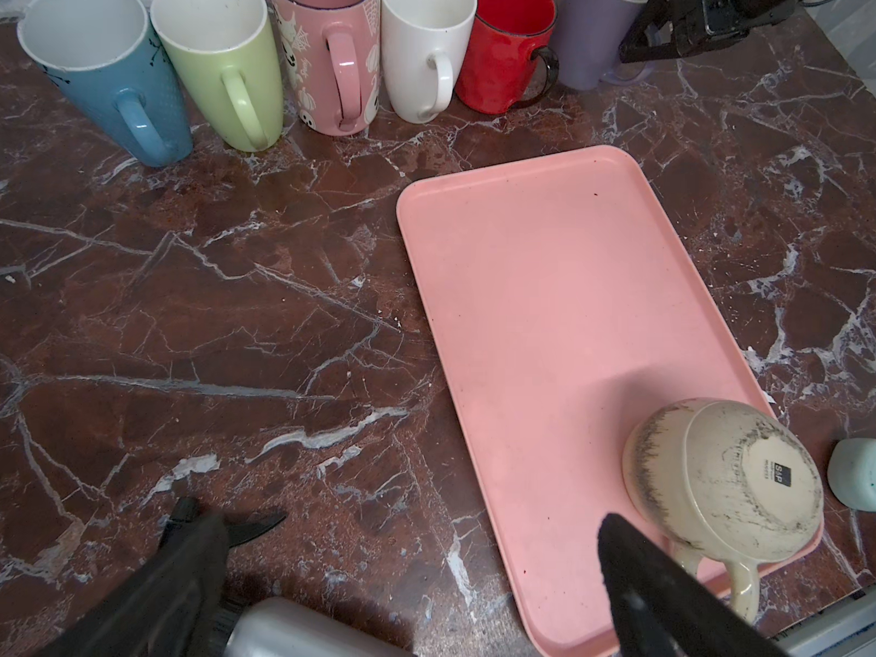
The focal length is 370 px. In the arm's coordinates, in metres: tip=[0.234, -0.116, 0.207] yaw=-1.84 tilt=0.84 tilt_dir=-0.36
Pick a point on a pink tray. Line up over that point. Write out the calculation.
Pink tray: at (580, 332)
Going straight down, the gripper lands at: (385, 500)
Error right in the picture ≈ 0.176 m
Error up in the picture ≈ 0.130 m
Picture right, in the arm's axes = (cos(yaw), sin(yaw)) = (cos(-1.84), sin(-1.84)) = (-0.266, -0.964)
Picture up, in the arm's axes = (-sin(yaw), cos(yaw)) = (0.964, -0.266)
Move = error right × picture right + error up × picture up = 0.176 × (-0.266, -0.964) + 0.130 × (0.964, -0.266) = (0.079, -0.204) m
Target = tip + move = (0.234, -0.116) + (0.079, -0.204) = (0.313, -0.320) m
Length of the move = √(0.079² + (-0.204)²) = 0.219 m
Lined up before the move (within 0.02 m)? 0.219 ≥ 0.02, so no
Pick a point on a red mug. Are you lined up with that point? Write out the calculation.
Red mug: at (511, 67)
Going straight down, the gripper lands at: (385, 500)
Error right in the picture ≈ 0.111 m
Error up in the picture ≈ 0.358 m
Picture right, in the arm's axes = (cos(yaw), sin(yaw)) = (cos(-1.84), sin(-1.84)) = (-0.266, -0.964)
Picture up, in the arm's axes = (-sin(yaw), cos(yaw)) = (0.964, -0.266)
Move = error right × picture right + error up × picture up = 0.111 × (-0.266, -0.964) + 0.358 × (0.964, -0.266) = (0.316, -0.202) m
Target = tip + move = (0.234, -0.116) + (0.316, -0.202) = (0.550, -0.318) m
Length of the move = √(0.316² + (-0.202)²) = 0.375 m
Lined up (within 0.02 m)? 0.375 ≥ 0.02, so no
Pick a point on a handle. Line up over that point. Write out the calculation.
Handle: at (234, 83)
Going straight down, the gripper lands at: (385, 500)
Error right in the picture ≈ -0.119 m
Error up in the picture ≈ 0.267 m
Picture right, in the arm's axes = (cos(yaw), sin(yaw)) = (cos(-1.84), sin(-1.84)) = (-0.266, -0.964)
Picture up, in the arm's axes = (-sin(yaw), cos(yaw)) = (0.964, -0.266)
Move = error right × picture right + error up × picture up = -0.119 × (-0.266, -0.964) + 0.267 × (0.964, -0.266) = (0.289, 0.044) m
Target = tip + move = (0.234, -0.116) + (0.289, 0.044) = (0.523, -0.072) m
Length of the move = √(0.289² + 0.044²) = 0.292 m
Lined up before the move (within 0.02 m)? 0.292 ≥ 0.02, so no
